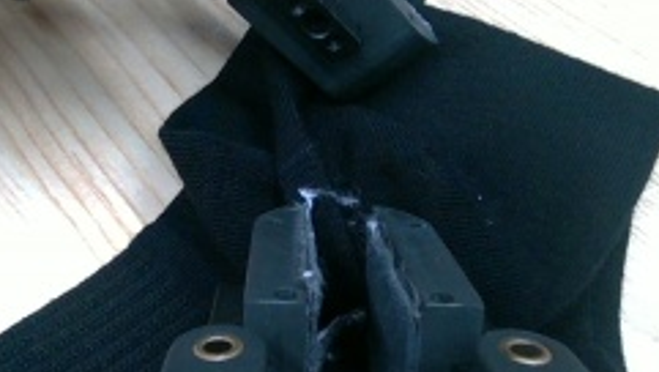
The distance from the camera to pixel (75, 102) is one hundred forty-six millimetres.
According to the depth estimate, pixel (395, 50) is one hundred eleven millimetres from the camera.
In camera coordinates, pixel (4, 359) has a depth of one hundred nine millimetres.
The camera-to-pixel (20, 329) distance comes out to one hundred fourteen millimetres.
